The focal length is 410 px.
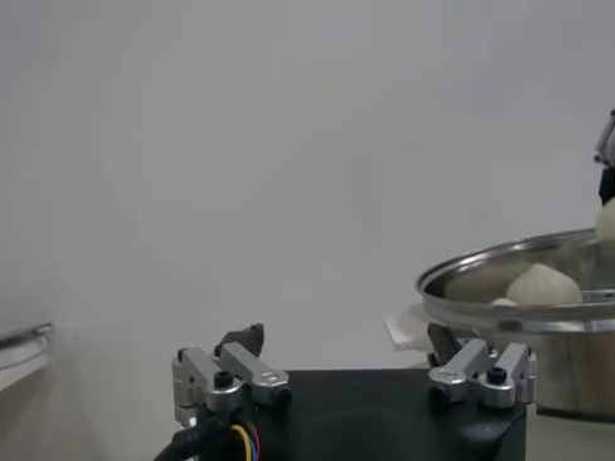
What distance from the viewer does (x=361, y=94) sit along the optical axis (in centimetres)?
65.8

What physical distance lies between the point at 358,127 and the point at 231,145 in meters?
0.205

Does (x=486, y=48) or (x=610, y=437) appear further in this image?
(x=486, y=48)

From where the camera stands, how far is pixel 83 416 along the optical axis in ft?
2.122

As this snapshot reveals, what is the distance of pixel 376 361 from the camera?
2.227 ft

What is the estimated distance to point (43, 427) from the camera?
0.643 m

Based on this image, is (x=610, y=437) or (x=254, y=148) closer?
(x=610, y=437)

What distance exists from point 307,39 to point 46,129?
16.49 inches

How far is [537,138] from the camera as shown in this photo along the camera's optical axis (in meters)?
0.680

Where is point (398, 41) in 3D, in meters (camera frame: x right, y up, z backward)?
(0.148, 0.303, -0.656)

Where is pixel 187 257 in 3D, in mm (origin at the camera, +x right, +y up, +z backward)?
(-187, -42, -650)

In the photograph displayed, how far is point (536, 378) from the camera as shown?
254 millimetres

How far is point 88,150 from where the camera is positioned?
637 millimetres

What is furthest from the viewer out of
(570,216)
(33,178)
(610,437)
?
(570,216)

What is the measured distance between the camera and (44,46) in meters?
0.627

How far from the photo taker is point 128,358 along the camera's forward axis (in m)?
0.649

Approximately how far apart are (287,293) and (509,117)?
471 millimetres

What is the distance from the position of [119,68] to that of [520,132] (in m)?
0.650

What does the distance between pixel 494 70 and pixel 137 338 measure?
0.721 metres

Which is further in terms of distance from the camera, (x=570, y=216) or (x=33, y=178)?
(x=570, y=216)

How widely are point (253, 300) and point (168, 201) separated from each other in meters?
0.203

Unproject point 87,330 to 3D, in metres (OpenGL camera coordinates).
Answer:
(-0.339, -0.153, -0.644)

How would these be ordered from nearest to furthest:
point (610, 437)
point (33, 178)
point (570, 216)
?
point (610, 437) → point (33, 178) → point (570, 216)
